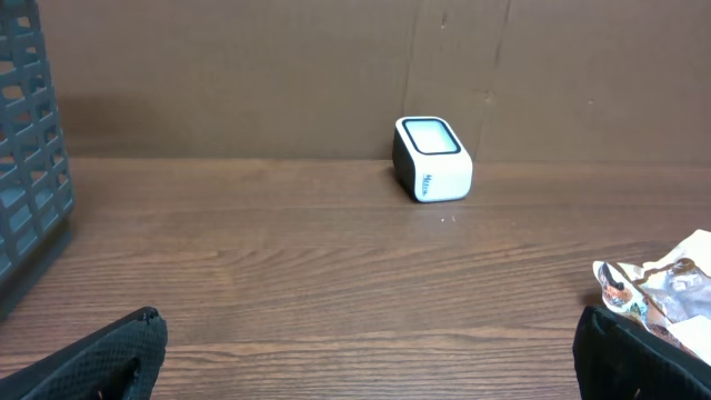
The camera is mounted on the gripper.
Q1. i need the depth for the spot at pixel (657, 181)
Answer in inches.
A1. Approx. 24.8 inches

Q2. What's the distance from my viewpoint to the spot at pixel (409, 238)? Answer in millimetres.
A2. Approx. 434 millimetres

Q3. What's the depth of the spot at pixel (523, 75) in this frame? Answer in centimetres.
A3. Approx. 59.1 centimetres

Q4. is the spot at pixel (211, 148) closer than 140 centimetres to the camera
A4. Yes

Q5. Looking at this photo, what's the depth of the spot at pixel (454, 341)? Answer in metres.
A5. Approx. 0.305 metres

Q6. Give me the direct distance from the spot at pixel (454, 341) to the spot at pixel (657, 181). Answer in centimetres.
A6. Approx. 57.3 centimetres

